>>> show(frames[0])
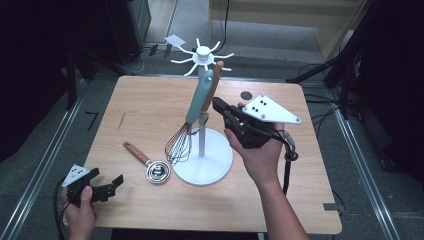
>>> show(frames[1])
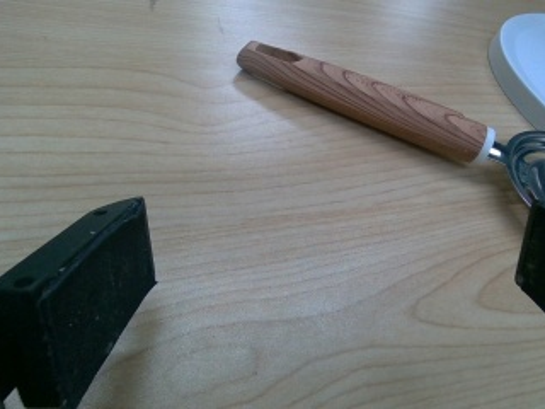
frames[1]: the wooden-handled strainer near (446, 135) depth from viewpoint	15.5cm.
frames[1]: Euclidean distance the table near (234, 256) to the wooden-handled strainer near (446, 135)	10.5cm.
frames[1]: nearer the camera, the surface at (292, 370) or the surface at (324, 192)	The surface at (292, 370).
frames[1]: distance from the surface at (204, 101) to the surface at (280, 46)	6.5cm.
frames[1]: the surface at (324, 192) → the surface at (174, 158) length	5.8cm.
